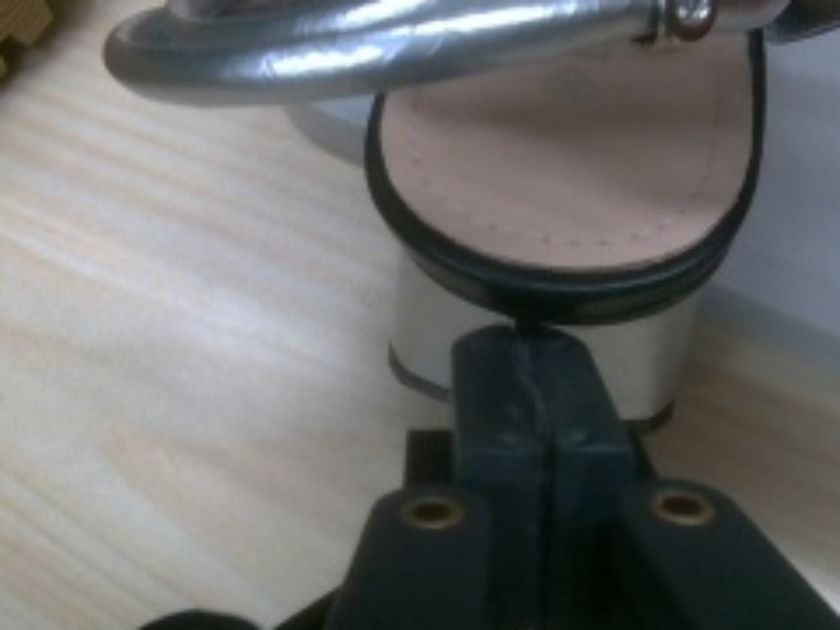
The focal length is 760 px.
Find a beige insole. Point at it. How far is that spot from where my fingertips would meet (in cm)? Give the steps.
Where the fingertips would meet: at (503, 380), depth ≈ 11.2 cm
Beige insole: at (565, 159), depth ≈ 9.2 cm
Forward = object depth - fingertip depth = 9.2 - 11.2 = -2.0 cm
Right of the fingertips ≈ 0.6 cm
Down from the fingertips ≈ -2.8 cm
Distance = √(forward² + right² + down²) = √((-2.0)² + 0.6² + (-2.8)²) = 3.5 cm
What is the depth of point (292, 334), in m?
0.157
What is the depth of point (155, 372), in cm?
15.5
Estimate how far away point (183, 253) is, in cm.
16.6
